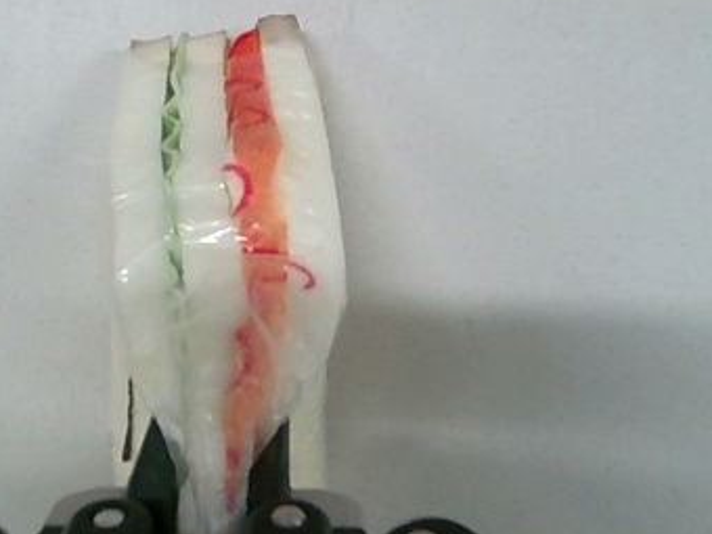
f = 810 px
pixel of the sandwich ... (229, 246)
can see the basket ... No.
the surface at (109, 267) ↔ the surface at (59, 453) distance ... 6 centimeters.
